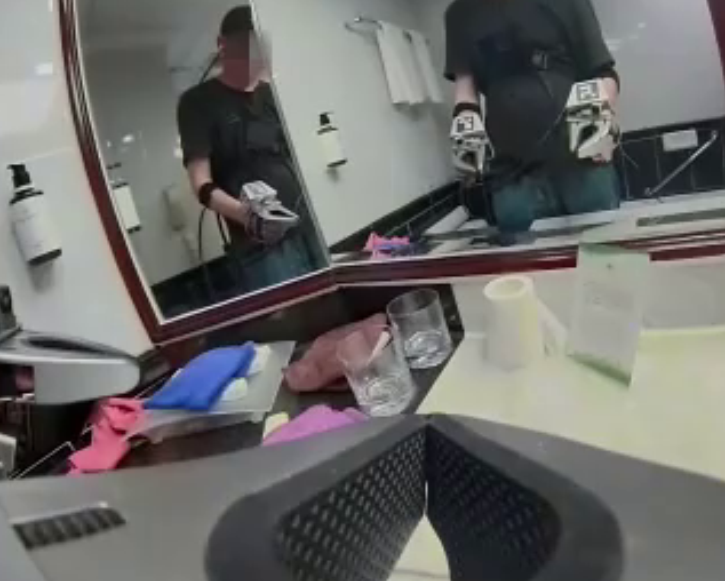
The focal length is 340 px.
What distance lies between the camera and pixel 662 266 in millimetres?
306

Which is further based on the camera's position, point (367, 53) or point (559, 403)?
point (367, 53)

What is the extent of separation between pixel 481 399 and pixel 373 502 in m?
0.348

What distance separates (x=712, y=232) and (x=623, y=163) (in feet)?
7.139

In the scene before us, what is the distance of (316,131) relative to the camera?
3.295 ft

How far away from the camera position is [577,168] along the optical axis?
0.818 metres

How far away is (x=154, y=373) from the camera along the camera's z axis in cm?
67.5

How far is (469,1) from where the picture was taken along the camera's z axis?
778mm

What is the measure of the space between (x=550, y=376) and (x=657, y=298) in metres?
0.166

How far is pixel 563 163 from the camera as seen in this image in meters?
0.834

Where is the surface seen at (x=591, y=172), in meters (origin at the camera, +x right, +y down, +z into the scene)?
(0.645, -0.328, 0.806)

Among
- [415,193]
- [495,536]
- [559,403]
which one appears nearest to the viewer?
[495,536]

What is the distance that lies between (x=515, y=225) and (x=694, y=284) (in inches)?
29.87

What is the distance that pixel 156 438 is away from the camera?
1.742 ft

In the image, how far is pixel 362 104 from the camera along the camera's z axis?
3.827 ft

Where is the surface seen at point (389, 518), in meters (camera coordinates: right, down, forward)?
(0.005, 0.062, 0.088)

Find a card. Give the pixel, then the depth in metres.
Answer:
(611,309), 0.312 metres

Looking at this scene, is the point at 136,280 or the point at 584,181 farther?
the point at 584,181
